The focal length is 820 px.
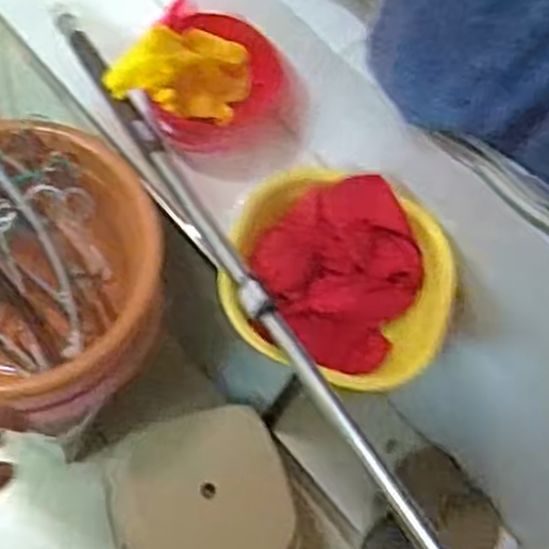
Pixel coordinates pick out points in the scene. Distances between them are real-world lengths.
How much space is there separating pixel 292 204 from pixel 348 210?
72 mm

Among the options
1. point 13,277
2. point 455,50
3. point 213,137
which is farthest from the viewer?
point 213,137

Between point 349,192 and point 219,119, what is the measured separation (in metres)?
0.275

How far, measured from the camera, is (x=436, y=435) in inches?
55.86

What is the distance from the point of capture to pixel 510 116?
0.904 meters

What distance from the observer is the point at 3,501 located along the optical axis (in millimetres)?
1383

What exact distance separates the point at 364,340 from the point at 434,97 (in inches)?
12.70

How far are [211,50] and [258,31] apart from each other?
0.238 ft

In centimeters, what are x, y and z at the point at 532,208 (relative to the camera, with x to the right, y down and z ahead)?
(29.0, -8.0, 100.4)

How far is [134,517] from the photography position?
124.1 cm

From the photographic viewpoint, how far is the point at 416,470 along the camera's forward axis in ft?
4.593

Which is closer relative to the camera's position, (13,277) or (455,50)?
(455,50)

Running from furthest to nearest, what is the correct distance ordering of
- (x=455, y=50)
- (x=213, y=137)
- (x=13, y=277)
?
(x=213, y=137) → (x=13, y=277) → (x=455, y=50)

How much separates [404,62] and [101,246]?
1.540 feet

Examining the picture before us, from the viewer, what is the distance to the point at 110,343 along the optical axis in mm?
1031

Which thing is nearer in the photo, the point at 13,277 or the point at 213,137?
the point at 13,277

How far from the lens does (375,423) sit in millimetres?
1501

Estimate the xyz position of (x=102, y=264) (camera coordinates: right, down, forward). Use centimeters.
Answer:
(-24.6, -1.5, 116.0)

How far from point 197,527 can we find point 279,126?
1.968ft

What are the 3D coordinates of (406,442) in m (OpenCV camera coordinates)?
(0.214, 0.276, 1.475)

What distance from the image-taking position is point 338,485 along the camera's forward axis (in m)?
1.462

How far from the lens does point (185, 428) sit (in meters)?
1.230
